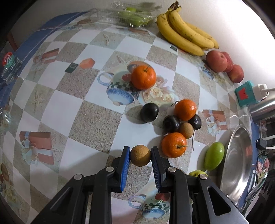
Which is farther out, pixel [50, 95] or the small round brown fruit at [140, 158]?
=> Pixel [50, 95].
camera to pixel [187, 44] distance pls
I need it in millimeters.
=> About 204mm.
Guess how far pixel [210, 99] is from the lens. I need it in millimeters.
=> About 204mm.
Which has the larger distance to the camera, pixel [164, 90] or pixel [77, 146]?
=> Pixel [164, 90].
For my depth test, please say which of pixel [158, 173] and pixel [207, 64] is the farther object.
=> Pixel [207, 64].
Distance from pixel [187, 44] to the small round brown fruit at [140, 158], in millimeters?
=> About 291mm.
